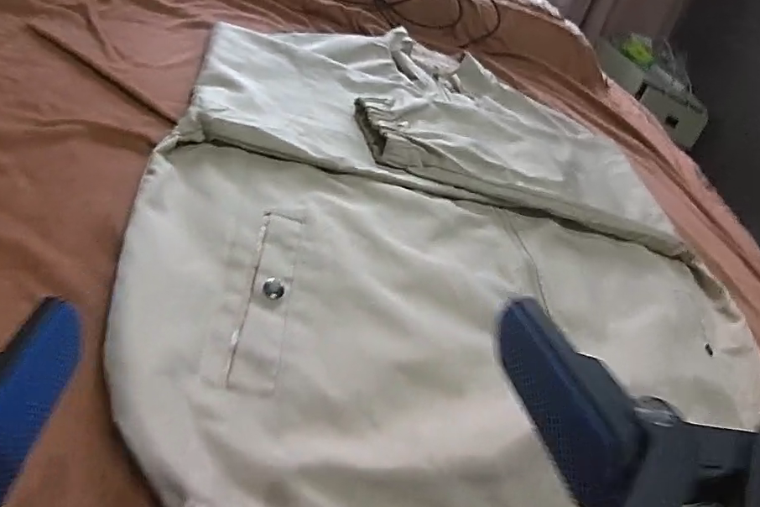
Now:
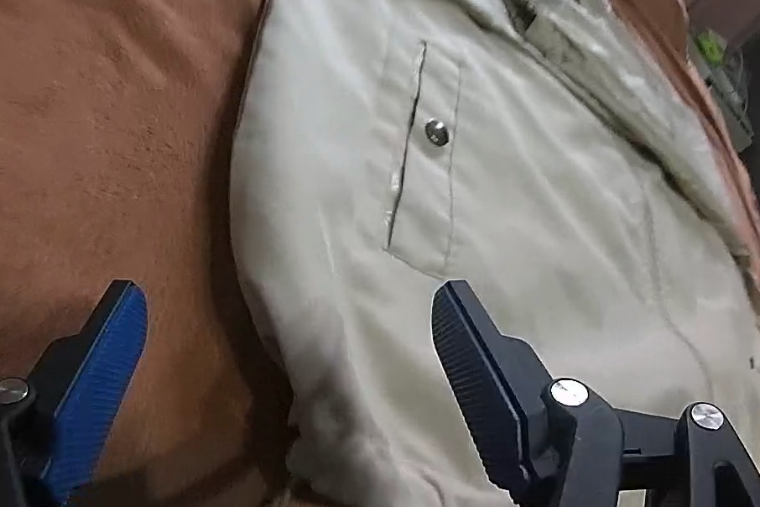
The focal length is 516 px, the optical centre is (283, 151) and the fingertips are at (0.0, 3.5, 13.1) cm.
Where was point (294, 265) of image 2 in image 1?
[143, 412]
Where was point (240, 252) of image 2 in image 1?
[114, 410]
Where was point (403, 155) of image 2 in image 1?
[243, 315]
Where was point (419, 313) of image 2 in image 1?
[258, 424]
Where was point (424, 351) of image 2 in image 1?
[261, 448]
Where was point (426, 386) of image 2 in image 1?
[263, 472]
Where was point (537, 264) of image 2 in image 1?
[374, 366]
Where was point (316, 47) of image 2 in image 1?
[160, 260]
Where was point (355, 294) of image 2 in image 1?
[200, 421]
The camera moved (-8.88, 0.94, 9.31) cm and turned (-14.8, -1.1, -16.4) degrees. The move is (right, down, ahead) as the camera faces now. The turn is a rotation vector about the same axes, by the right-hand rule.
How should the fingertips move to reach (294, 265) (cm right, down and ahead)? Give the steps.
Same point in image 1: (143, 412)
Lens distortion: too large to triangulate
Depth by eye ≈ 14.2 cm
Right of the camera = (x - centre x) · depth / focal length = (294 - 283) · 14.2 / 516 = 0.3 cm
Down from the camera = (y - centre y) · depth / focal length = (265 - 151) · 14.2 / 516 = 3.1 cm
From the fingertips = (right, down, depth) - fingertips = (0.3, 3.1, 14.2) - (0.0, 3.5, 13.1) = (0.3, -0.4, 1.1) cm
Would the fingertips close on that exact spot? maybe
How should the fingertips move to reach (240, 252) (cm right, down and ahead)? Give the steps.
Same point in image 1: (114, 410)
Lens distortion: too large to triangulate
Depth by eye ≈ 14.8 cm
Right of the camera = (x - centre x) · depth / focal length = (240 - 283) · 14.8 / 516 = -1.2 cm
Down from the camera = (y - centre y) · depth / focal length = (252 - 151) · 14.8 / 516 = 2.9 cm
From the fingertips = (right, down, depth) - fingertips = (-1.2, 2.9, 14.8) - (0.0, 3.5, 13.1) = (-1.2, -0.6, 1.7) cm
Would the fingertips close on that exact spot? no
